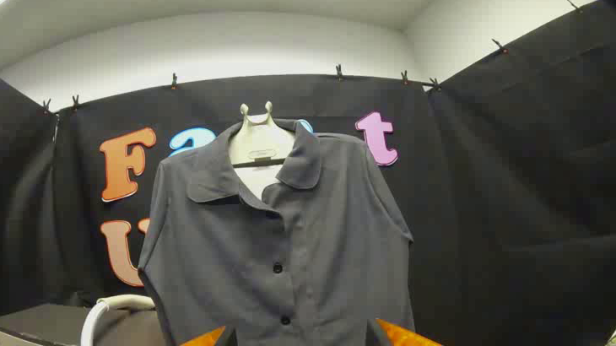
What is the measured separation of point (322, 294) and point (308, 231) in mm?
113

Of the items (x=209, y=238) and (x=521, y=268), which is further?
(x=521, y=268)

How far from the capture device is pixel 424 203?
1.136m

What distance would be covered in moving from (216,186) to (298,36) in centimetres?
169.9

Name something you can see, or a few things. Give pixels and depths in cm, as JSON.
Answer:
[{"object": "grey button-up shirt", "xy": [280, 280], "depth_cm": 36.6}, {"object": "pale mannequin form", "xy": [262, 140], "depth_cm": 48.1}, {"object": "white hose", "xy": [89, 332], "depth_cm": 29.4}]

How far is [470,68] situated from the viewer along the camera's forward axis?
1.124 meters

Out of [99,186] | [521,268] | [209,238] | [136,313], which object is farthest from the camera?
[99,186]

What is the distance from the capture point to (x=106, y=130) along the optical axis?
1.045m

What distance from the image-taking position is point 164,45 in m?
1.407

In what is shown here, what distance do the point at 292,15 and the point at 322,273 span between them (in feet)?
6.910

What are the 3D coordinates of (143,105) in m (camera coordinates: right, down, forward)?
(-0.767, -0.406, 1.122)

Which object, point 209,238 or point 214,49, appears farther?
point 214,49

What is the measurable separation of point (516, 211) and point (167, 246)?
3.817ft

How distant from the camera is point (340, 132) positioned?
1.187 m

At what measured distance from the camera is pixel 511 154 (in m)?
0.918

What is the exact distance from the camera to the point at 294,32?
1700 mm

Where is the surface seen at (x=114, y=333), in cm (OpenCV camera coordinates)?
(-39.7, 35.2, 36.1)

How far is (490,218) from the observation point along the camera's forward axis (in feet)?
3.201
